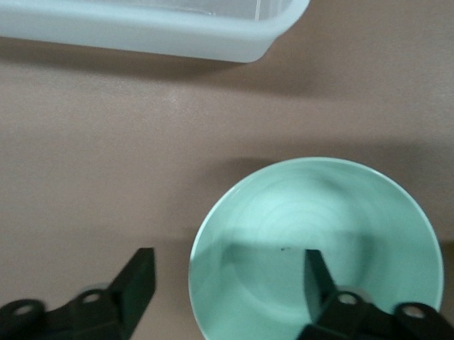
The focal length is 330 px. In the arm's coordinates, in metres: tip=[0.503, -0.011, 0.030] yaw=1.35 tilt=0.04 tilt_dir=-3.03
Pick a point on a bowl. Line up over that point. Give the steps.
Bowl: at (268, 271)
Going straight down, the gripper lands at: (233, 250)
Offset right in the picture ~ 0.022 m
Offset up in the picture ~ -0.014 m
Picture right, in the arm's axes = (cos(yaw), sin(yaw)) = (cos(1.35), sin(1.35)) = (0.219, 0.976)
Picture up, in the arm's axes = (-sin(yaw), cos(yaw)) = (-0.976, 0.219)
Move = offset right * picture right + offset up * picture up = 0.022 * (0.219, 0.976) + (-0.014) * (-0.976, 0.219) = (0.018, 0.018) m
New position = tip + move = (0.503, -0.011) + (0.018, 0.018) = (0.521, 0.007) m
Length of the move = sqrt(0.018**2 + 0.018**2) = 0.025 m
Lined up to begin with (within 0.02 m)? 0.025 >= 0.02, so no
